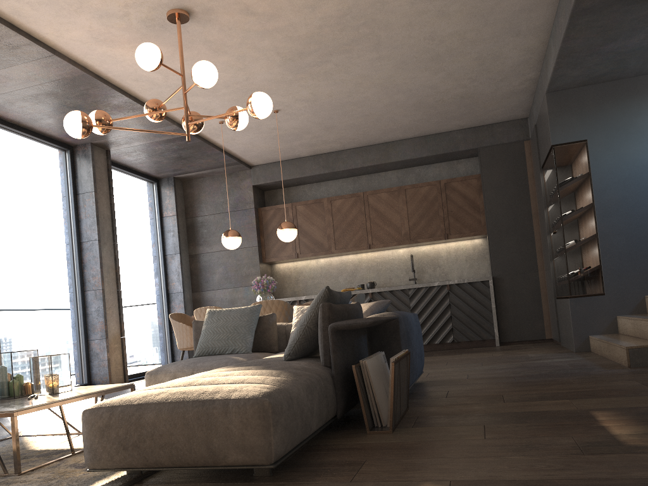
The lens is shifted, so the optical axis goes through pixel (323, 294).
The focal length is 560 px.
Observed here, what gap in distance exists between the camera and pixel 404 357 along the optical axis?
3.14 meters

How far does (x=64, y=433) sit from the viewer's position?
141 inches

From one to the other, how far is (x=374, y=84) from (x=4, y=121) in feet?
13.0

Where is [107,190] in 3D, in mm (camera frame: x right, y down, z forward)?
(-2750, -1324, 7111)

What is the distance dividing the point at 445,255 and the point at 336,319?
221 inches

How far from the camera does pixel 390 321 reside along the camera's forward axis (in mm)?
3718

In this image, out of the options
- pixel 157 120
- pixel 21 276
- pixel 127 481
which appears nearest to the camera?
pixel 127 481

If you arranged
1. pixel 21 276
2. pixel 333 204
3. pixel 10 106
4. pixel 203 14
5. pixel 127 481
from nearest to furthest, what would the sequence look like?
pixel 127 481, pixel 203 14, pixel 10 106, pixel 21 276, pixel 333 204

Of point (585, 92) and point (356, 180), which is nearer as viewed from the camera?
point (585, 92)

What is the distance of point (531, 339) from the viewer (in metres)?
7.52

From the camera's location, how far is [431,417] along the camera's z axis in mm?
3104

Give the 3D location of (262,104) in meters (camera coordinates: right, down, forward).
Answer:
(-0.44, -1.35, 3.97)

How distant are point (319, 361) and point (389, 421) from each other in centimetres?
54

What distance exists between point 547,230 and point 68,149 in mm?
5940

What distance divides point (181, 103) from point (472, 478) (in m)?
5.32

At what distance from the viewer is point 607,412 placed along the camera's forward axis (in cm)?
281

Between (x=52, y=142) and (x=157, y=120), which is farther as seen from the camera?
(x=52, y=142)

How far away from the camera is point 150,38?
4660 millimetres

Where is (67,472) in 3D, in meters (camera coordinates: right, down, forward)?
(-1.16, 0.81, 2.53)

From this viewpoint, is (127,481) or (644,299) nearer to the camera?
(127,481)

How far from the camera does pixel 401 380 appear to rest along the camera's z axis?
3.10 m

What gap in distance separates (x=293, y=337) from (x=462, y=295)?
16.2 ft

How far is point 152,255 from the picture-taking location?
8420 millimetres
